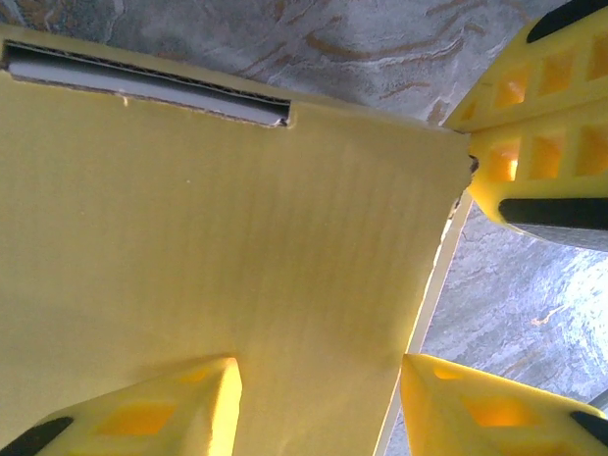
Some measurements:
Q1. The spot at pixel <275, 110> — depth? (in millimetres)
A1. approximately 75 millimeters

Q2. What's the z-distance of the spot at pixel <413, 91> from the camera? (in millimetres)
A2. approximately 125 millimeters

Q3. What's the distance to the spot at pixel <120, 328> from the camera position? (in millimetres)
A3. approximately 84 millimeters

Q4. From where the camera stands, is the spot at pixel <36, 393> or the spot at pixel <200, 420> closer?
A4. the spot at pixel <200, 420>

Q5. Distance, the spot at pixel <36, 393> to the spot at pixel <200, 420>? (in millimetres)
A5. approximately 47 millimeters

